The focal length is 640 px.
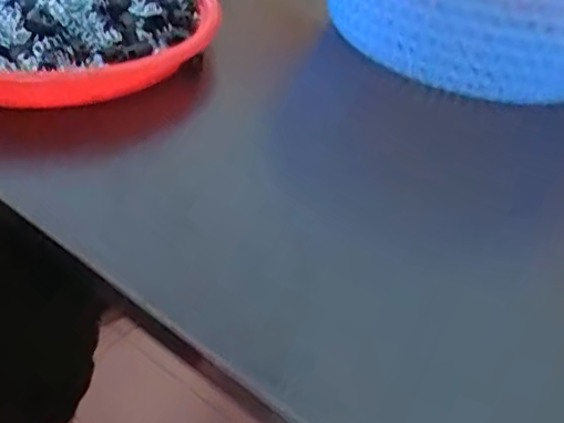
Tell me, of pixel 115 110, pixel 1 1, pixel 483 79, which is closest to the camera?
pixel 1 1

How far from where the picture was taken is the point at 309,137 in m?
0.644

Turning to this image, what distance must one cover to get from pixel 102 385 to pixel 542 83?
0.817 m

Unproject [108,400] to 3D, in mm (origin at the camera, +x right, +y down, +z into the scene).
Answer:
(-271, 293, 993)

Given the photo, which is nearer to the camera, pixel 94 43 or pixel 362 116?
pixel 94 43

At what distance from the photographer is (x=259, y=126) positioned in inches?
27.11

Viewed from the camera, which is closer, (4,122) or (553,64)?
(553,64)

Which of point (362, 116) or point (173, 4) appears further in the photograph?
point (362, 116)

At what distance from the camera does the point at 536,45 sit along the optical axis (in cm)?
37.1

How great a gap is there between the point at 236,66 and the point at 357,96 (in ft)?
0.621

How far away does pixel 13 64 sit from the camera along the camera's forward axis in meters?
0.349

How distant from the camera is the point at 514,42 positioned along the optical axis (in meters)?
0.381

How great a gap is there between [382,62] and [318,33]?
0.111 m

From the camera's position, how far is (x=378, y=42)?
440 millimetres

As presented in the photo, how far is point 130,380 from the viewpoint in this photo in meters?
0.990

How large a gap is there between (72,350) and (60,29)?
13.08 inches

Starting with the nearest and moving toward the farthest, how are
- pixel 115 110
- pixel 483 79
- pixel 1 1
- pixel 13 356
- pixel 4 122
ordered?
1. pixel 1 1
2. pixel 483 79
3. pixel 115 110
4. pixel 4 122
5. pixel 13 356

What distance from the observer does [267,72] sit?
65.2 cm

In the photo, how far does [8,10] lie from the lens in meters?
0.367

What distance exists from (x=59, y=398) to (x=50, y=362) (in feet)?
0.117

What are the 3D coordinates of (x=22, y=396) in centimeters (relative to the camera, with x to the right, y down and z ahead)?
(-25.0, 17.9, 60.8)

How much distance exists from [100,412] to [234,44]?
2.066ft

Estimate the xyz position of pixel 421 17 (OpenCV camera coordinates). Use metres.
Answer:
(0.084, -0.118, 0.387)
